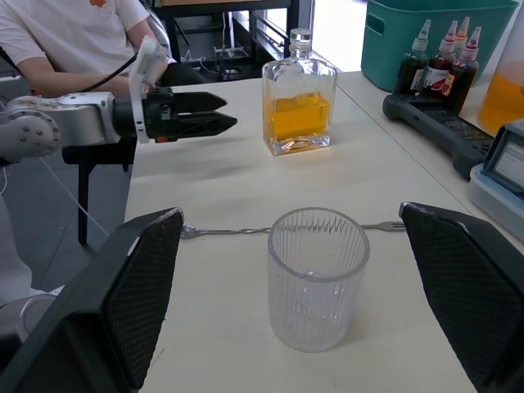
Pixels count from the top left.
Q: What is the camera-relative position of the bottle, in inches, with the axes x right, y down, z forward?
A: [10.0, -8.5, 20.8]
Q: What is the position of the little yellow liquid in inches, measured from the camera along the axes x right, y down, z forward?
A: [1.9, -4.1, 17.2]
